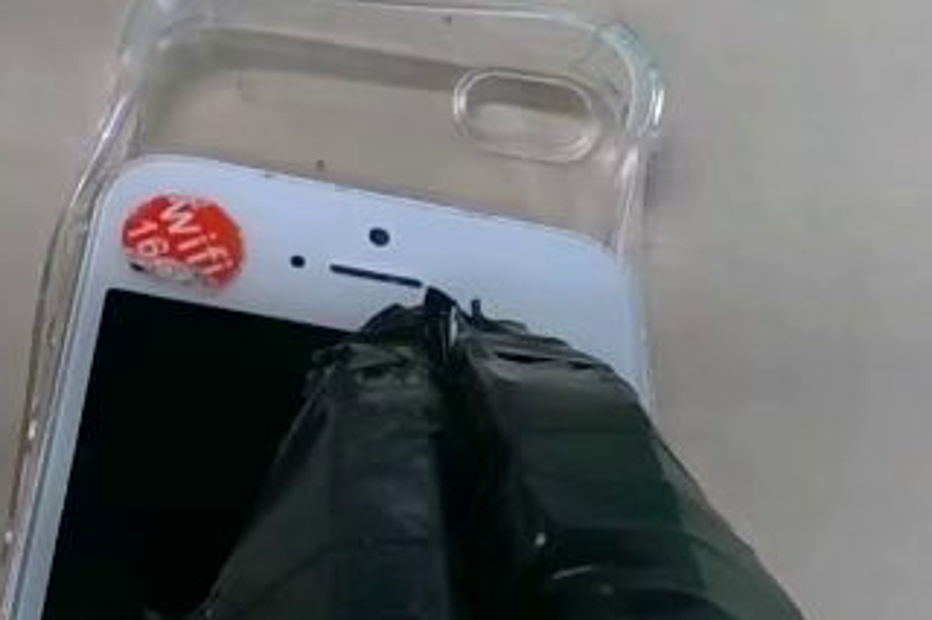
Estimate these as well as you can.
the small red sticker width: 11 millimetres.
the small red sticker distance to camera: 103 millimetres.
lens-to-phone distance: 103 millimetres.
